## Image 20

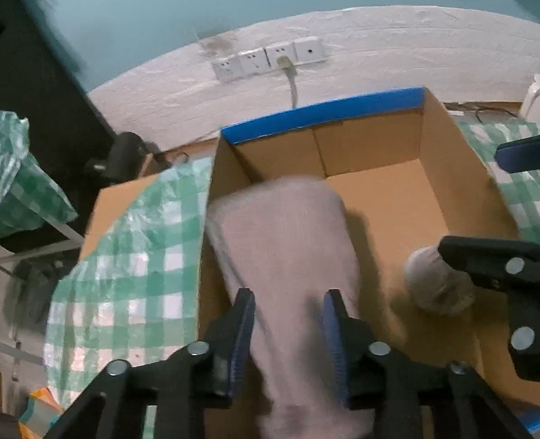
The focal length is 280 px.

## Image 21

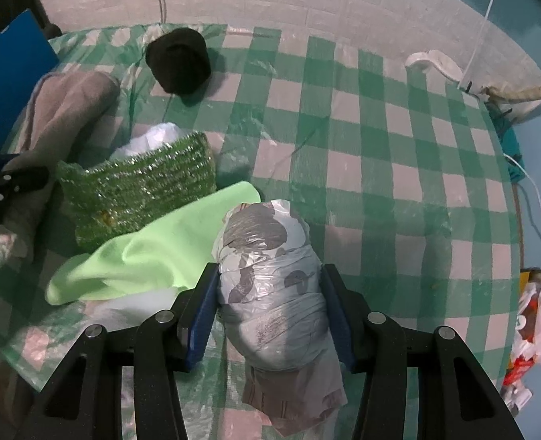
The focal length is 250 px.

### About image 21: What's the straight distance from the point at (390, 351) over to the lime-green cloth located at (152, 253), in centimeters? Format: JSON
{"answer_cm": 13.8}

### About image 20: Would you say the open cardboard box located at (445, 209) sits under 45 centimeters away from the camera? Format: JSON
{"answer": true}

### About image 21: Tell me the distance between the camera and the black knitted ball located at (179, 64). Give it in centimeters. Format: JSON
{"answer_cm": 16.3}

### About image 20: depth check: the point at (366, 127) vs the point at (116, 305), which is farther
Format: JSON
{"answer": "point at (116, 305)"}

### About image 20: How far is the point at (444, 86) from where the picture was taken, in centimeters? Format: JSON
{"answer_cm": 73.6}

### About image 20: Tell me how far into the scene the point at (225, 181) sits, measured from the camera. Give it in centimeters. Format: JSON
{"answer_cm": 27.3}

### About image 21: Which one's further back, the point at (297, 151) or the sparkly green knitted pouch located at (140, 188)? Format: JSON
{"answer": "point at (297, 151)"}

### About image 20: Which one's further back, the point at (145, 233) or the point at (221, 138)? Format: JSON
{"answer": "point at (145, 233)"}

